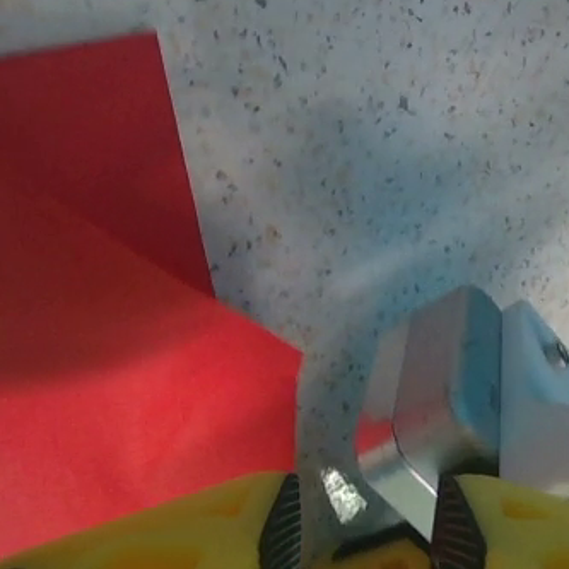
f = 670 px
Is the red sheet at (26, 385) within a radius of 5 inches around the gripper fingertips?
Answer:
Yes.
